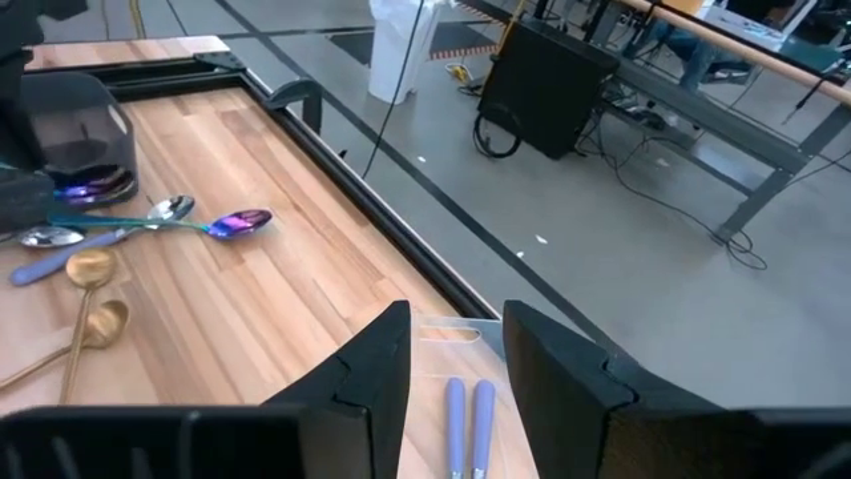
The left/right gap between the gripper fingers and the iridescent teal-handled spoon at (241, 224) measures 20.7 centimetres to the left.
Relative to the gripper's fingertips, the gold spoon at (108, 319) is positioned 28.5 centimetres to the left, 13.8 centimetres down and 22.7 centimetres forward.
Looking down the gripper's axis, the fingertips are behind the iridescent teal-handled spoon at (241, 224) by 34.4 centimetres.
